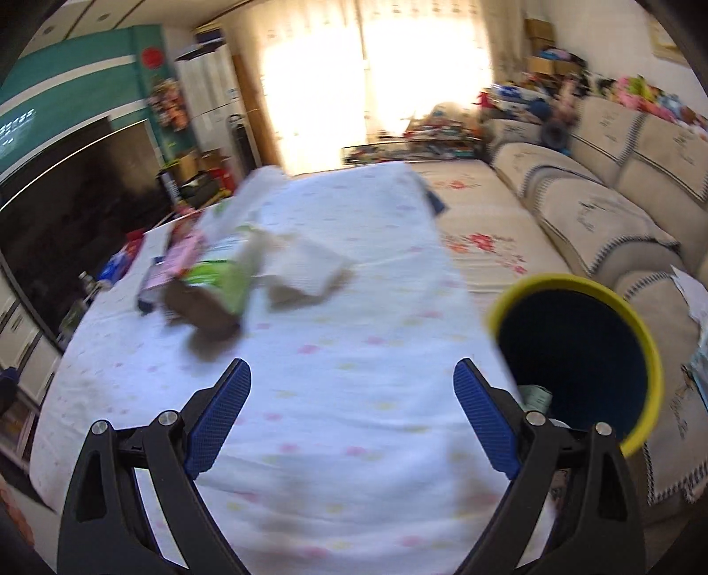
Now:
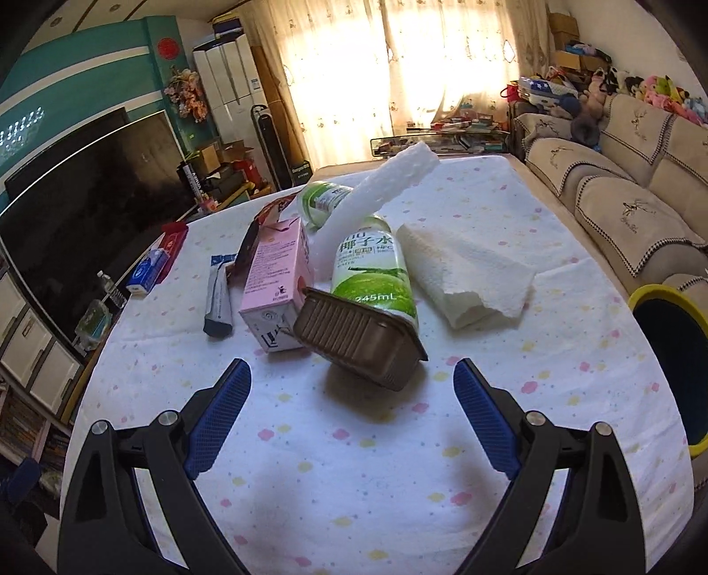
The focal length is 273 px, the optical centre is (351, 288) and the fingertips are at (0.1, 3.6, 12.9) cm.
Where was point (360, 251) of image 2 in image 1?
[214, 250]
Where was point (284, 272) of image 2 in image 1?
[173, 265]
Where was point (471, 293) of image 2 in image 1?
[273, 276]
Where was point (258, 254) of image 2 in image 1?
[169, 255]
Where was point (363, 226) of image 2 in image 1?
[234, 232]
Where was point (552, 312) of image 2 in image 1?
[363, 293]
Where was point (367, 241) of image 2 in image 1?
[223, 243]
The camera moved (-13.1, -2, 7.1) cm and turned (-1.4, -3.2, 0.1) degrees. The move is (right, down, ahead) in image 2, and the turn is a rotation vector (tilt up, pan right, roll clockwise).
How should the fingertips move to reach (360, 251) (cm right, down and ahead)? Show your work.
Match in image 1: (214, 250)
Lens distortion: too large to triangulate
Depth ~ 18.8 cm
Right of the camera = (x - centre x) * depth / focal length = (360 - 351) * 18.8 / 273 = 0.6 cm
Down from the camera = (y - centre y) * depth / focal length = (251 - 288) * 18.8 / 273 = -2.5 cm
From the fingertips = (right, down, depth) - fingertips = (0.6, -2.5, 18.8) - (0.1, 3.6, 12.9) = (0.5, -6.1, 5.9) cm
Between the fingers? no
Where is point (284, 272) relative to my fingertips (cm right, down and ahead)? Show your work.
Match in image 1: (173, 265)
Lens distortion: too large to triangulate
Depth ~ 19.4 cm
Right of the camera ~ -4.9 cm
Down from the camera ~ -1.2 cm
From the fingertips = (right, down, depth) - fingertips = (-4.9, -1.2, 19.4) - (0.1, 3.6, 12.9) = (-5.0, -4.8, 6.5) cm
Between the fingers? no
